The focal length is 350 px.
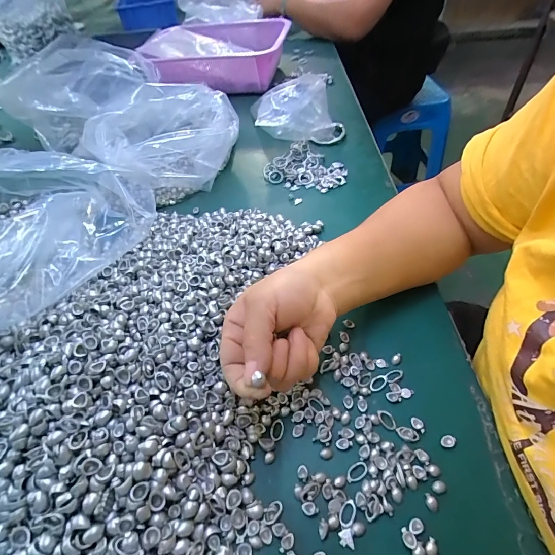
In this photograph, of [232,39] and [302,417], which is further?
[232,39]

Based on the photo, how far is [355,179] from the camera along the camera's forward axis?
48.8cm

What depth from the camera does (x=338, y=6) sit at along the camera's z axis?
795 mm

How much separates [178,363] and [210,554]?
13.2cm

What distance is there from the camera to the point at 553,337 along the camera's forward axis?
0.216 meters

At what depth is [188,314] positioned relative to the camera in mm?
309

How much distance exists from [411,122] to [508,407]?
109.2 centimetres

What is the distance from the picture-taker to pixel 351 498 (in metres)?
0.243

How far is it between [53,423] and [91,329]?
0.262ft

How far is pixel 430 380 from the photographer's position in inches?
11.58

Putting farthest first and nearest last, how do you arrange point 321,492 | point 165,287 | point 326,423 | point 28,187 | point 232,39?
point 232,39 > point 28,187 > point 165,287 > point 326,423 > point 321,492

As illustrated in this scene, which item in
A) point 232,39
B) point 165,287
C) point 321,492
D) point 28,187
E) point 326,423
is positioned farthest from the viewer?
point 232,39

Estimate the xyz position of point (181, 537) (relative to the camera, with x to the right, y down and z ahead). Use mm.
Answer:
(-62, 168, 225)

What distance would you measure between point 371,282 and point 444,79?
205.3cm

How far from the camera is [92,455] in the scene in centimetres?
23.8

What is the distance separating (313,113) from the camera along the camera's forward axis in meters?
0.553

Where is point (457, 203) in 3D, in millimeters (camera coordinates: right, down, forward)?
(176, -72, 341)

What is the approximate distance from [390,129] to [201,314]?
1.041 m

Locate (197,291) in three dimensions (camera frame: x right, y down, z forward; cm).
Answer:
(-7.6, 1.3, 33.0)

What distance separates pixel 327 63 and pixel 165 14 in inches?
25.00

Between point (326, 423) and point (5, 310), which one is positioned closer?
point (326, 423)

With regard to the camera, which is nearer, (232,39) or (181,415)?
(181,415)

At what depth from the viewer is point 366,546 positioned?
226mm
